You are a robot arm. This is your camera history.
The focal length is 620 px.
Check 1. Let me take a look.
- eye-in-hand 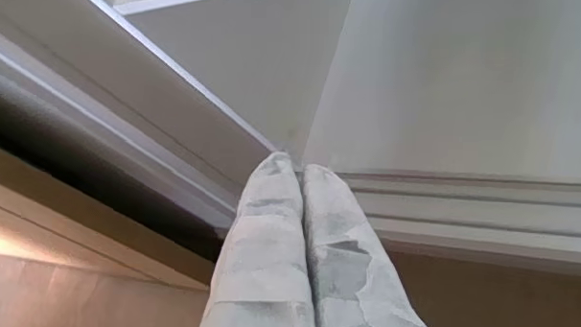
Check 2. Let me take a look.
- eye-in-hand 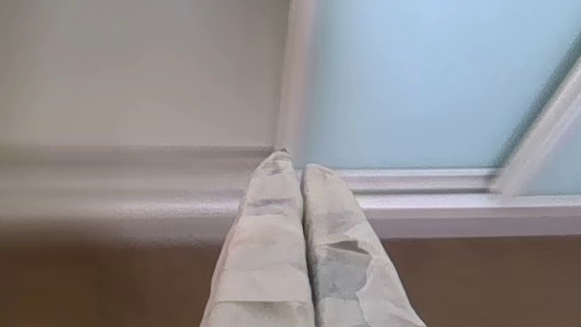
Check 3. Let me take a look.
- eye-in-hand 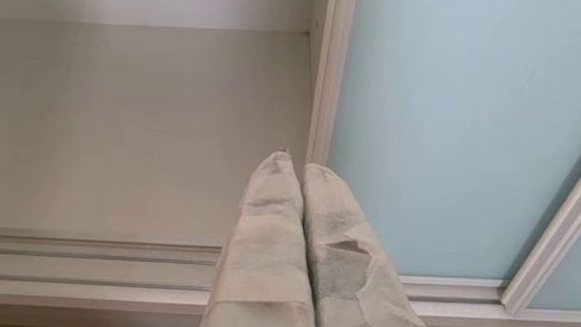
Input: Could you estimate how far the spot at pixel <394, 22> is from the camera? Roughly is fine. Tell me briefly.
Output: 52 centimetres, roughly.
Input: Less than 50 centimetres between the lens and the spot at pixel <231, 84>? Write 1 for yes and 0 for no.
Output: 0
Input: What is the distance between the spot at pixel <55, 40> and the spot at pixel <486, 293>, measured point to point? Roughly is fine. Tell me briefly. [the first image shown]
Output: roughly 67 centimetres
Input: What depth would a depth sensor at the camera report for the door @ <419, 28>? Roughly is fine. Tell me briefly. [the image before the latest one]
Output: 58 centimetres.
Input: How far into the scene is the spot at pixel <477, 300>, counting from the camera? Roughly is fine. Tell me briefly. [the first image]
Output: The spot at pixel <477, 300> sits about 89 centimetres away.
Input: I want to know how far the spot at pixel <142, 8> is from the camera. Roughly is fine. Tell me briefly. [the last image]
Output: About 114 centimetres from the camera.
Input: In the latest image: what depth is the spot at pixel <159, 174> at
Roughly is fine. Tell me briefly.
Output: Somewhere near 91 centimetres.
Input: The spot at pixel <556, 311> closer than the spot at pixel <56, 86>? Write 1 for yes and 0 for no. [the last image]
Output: 1
